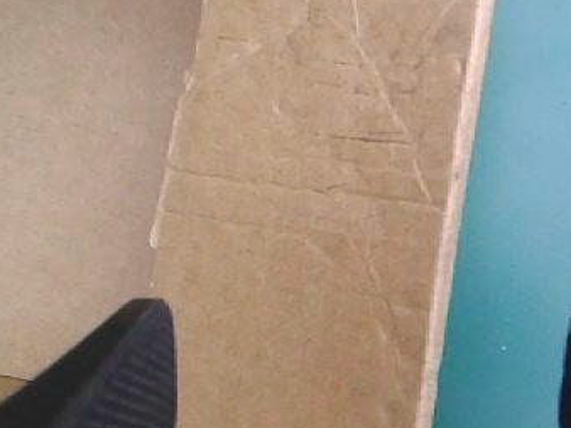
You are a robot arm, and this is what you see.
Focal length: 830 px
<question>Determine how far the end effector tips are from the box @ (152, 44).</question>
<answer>8.8 inches</answer>
